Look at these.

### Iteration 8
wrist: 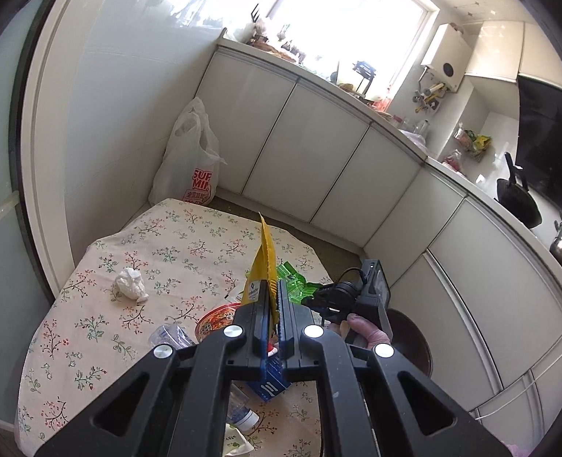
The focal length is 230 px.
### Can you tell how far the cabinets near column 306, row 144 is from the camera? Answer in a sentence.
Looking through the camera, the cabinets near column 306, row 144 are about 1001 mm away.


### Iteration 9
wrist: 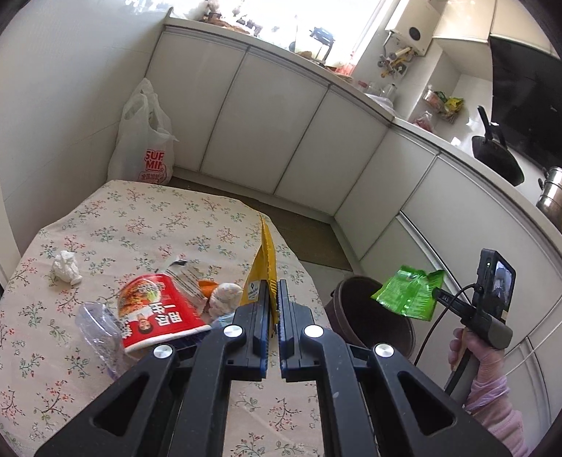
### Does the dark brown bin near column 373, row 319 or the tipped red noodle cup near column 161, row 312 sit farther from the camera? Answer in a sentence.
Comparing the tipped red noodle cup near column 161, row 312 and the dark brown bin near column 373, row 319, the more distant object is the dark brown bin.

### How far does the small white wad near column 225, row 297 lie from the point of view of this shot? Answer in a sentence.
The estimated depth of the small white wad near column 225, row 297 from the camera is 322 mm.

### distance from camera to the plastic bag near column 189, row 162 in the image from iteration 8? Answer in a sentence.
Measured from the camera, the plastic bag near column 189, row 162 in the image from iteration 8 is 811 mm away.


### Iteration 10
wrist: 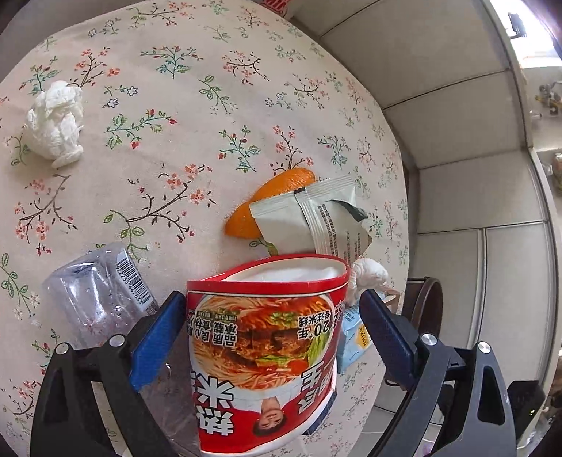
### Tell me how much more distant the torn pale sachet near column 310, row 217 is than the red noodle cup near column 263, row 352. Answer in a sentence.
The additional distance from the camera to the torn pale sachet near column 310, row 217, beyond the red noodle cup near column 263, row 352, is 73 mm.

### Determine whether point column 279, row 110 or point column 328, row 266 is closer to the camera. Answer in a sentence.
Between point column 279, row 110 and point column 328, row 266, the lens is nearest to point column 328, row 266.

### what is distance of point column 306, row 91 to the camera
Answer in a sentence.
Judging by eye, point column 306, row 91 is 234 mm from the camera.


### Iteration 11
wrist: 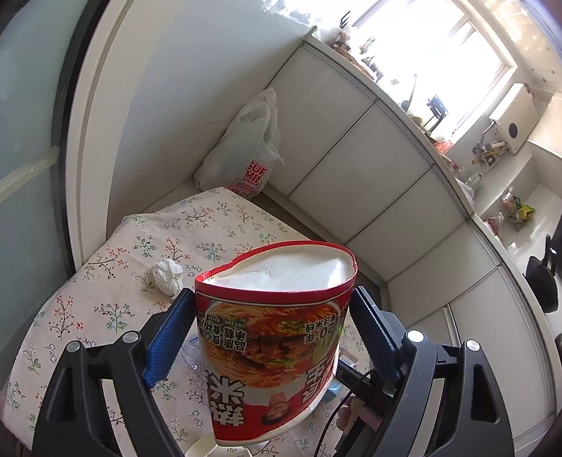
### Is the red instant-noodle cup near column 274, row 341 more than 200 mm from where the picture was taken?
Nope.


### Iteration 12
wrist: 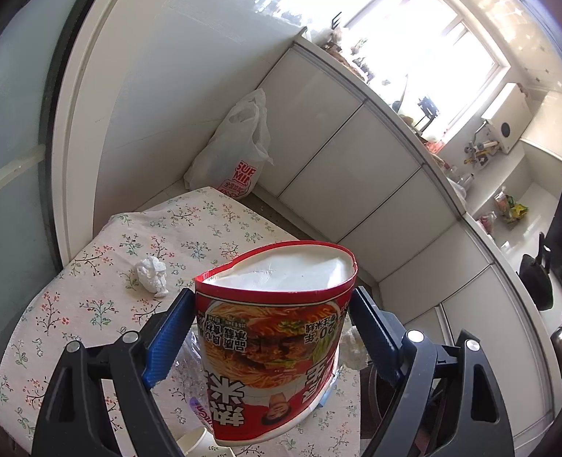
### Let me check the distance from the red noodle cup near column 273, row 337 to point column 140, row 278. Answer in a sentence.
From the red noodle cup near column 273, row 337 to point column 140, row 278 it is 280 mm.

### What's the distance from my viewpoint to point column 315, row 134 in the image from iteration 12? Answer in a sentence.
Measured from the camera, point column 315, row 134 in the image from iteration 12 is 920 mm away.

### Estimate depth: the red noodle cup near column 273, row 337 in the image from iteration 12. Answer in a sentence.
The distance from the camera to the red noodle cup near column 273, row 337 in the image from iteration 12 is 80 mm.


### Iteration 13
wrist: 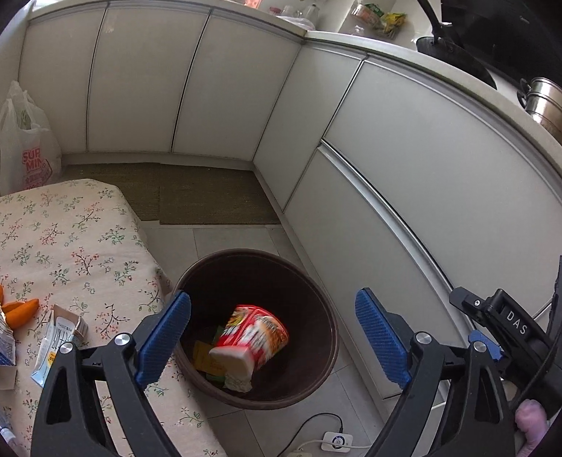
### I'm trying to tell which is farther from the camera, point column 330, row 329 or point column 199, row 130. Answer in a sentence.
Of the pair point column 330, row 329 and point column 199, row 130, the one farther out is point column 199, row 130.

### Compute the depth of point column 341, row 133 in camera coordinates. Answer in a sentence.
The distance from the camera to point column 341, row 133 is 595 mm.

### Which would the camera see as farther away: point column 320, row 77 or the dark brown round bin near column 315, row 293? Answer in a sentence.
Of the two, point column 320, row 77 and the dark brown round bin near column 315, row 293, the farther is point column 320, row 77.

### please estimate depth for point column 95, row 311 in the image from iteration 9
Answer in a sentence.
The photo places point column 95, row 311 in the image from iteration 9 at a depth of 195 mm.

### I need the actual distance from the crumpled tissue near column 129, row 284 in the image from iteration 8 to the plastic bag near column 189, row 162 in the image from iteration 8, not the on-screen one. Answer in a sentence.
A string stretched from the crumpled tissue near column 129, row 284 in the image from iteration 8 to the plastic bag near column 189, row 162 in the image from iteration 8 would measure 640 mm.

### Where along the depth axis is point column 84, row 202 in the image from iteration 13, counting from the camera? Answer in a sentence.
From where the picture was taken, point column 84, row 202 in the image from iteration 13 is about 324 mm away.

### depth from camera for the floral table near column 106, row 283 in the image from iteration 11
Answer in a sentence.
From the lens, the floral table near column 106, row 283 in the image from iteration 11 is about 237 mm away.

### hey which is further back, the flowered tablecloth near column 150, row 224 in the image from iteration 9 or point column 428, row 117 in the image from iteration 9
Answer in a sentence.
Of the flowered tablecloth near column 150, row 224 in the image from iteration 9 and point column 428, row 117 in the image from iteration 9, the one sitting further away is point column 428, row 117 in the image from iteration 9.

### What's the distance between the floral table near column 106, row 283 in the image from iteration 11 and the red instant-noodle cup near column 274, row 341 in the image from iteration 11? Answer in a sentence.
A string stretched from the floral table near column 106, row 283 in the image from iteration 11 to the red instant-noodle cup near column 274, row 341 in the image from iteration 11 would measure 287 mm.

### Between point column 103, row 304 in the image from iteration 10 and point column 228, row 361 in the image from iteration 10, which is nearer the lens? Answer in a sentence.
When point column 228, row 361 in the image from iteration 10 and point column 103, row 304 in the image from iteration 10 are compared by distance to the camera, the closer is point column 228, row 361 in the image from iteration 10.

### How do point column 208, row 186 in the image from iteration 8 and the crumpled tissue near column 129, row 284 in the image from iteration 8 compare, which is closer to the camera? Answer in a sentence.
Comparing how far point column 208, row 186 in the image from iteration 8 and the crumpled tissue near column 129, row 284 in the image from iteration 8 are from the camera, the nearer is the crumpled tissue near column 129, row 284 in the image from iteration 8.

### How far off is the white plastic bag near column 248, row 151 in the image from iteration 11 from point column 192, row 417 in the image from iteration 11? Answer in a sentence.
From point column 192, row 417 in the image from iteration 11 to the white plastic bag near column 248, row 151 in the image from iteration 11 it is 814 mm.

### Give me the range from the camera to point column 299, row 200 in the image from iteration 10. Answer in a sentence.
The z-distance from the camera to point column 299, row 200 in the image from iteration 10 is 152 mm.

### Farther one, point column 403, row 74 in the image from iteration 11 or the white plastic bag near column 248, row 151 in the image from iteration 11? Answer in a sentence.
Seen from the camera, of point column 403, row 74 in the image from iteration 11 and the white plastic bag near column 248, row 151 in the image from iteration 11 the further one is point column 403, row 74 in the image from iteration 11.

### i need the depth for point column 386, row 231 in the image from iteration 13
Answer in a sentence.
The distance from the camera to point column 386, row 231 in the image from iteration 13 is 485 mm.

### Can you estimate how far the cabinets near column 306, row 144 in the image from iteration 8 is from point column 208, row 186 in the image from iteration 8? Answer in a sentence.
The distance of point column 208, row 186 in the image from iteration 8 from the cabinets near column 306, row 144 in the image from iteration 8 is about 487 mm.

